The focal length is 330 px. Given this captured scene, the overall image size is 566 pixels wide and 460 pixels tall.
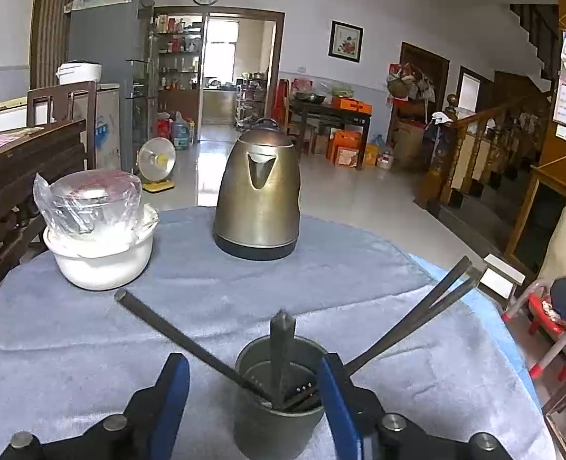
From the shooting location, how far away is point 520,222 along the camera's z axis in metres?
1.860

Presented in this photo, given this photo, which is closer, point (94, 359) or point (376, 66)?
point (94, 359)

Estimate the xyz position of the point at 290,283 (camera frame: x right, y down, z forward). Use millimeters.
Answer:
(12, 83, 499)

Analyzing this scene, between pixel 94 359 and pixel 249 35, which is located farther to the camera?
pixel 249 35

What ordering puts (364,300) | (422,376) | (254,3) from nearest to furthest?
(422,376)
(364,300)
(254,3)

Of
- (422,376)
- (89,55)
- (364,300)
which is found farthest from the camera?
(89,55)

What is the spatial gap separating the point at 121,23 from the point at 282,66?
7.483 ft

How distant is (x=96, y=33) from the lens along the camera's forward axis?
7.204 feet

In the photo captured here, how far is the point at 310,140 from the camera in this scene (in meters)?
4.291

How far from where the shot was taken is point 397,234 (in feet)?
8.089

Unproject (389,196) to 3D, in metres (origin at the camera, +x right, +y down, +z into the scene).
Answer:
(1.138, -0.375, 3.316)

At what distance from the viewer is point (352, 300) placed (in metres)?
0.480

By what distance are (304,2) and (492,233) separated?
3.588 metres

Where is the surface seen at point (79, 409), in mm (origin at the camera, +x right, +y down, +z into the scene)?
(-201, 173, 238)

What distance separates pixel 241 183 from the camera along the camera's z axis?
0.506 metres

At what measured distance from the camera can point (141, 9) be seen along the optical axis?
2.312m

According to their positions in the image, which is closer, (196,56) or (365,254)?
(365,254)

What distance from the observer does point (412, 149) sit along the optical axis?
13.331 ft

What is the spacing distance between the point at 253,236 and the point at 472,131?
9.588 ft

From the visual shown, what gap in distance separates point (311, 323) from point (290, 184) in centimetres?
22.3

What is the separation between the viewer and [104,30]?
220.0cm

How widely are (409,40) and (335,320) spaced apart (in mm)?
4817

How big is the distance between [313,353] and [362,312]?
0.760 feet
